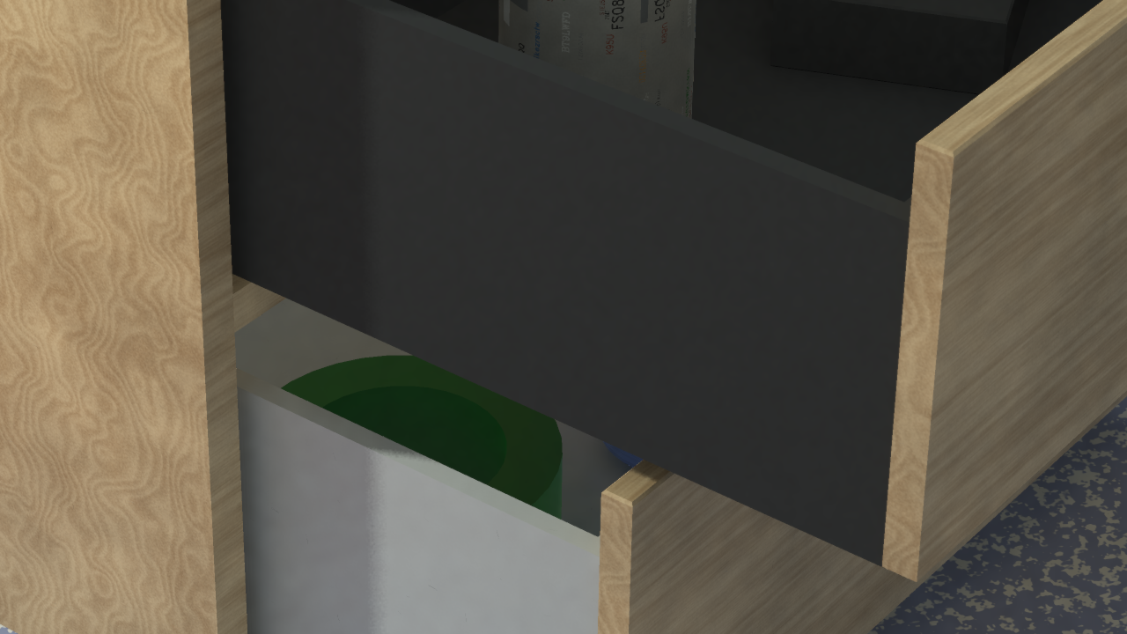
In this image, the depth of the spot at pixel x=205, y=312 is roughly 1.18 m.
In this image, the depth of the spot at pixel x=828, y=32 is roughly 1.29 m.
In this image, the depth of the spot at pixel x=14, y=522 is roughly 1.30 m.
In this image, the depth of the spot at pixel x=50, y=421 is roughly 1.25 m.
In this image, the depth of the spot at pixel x=742, y=593 is roughly 1.21 m.
